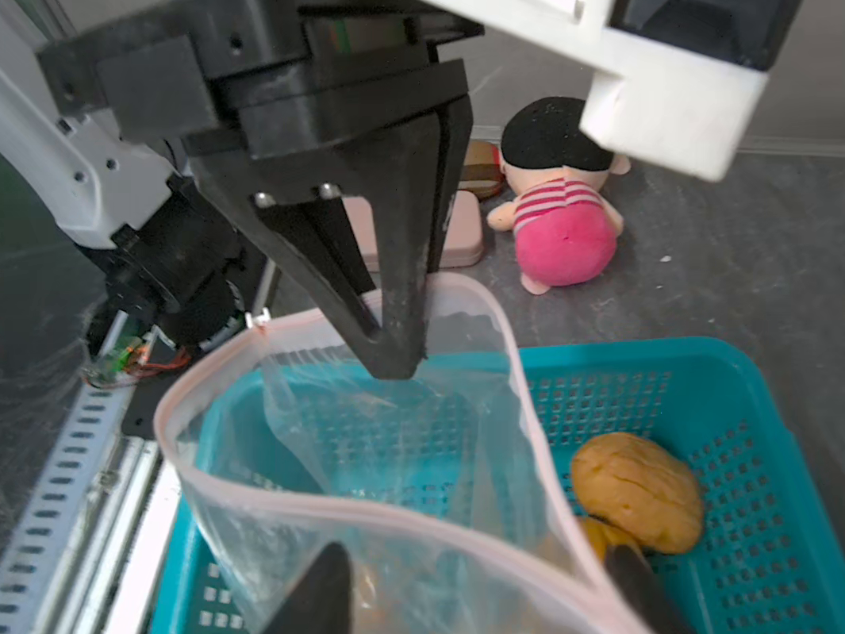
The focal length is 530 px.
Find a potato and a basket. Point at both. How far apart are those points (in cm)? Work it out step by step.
Potato: at (635, 489), depth ≈ 35.0 cm
Basket: at (762, 588), depth ≈ 31.3 cm
Gap in the image plane ≈ 7.6 cm
Depth gap = 35.0 - 31.3 = 3.7 cm
Total distance = sqrt(gap in the image plane^2 + depth gap^2) = sqrt(7.6^2 + 3.7^2) = 8.5 cm
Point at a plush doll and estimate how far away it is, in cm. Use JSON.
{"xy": [567, 224], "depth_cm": 46.3}
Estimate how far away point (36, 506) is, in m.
0.389
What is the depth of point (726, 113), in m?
0.094
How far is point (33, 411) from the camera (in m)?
0.428
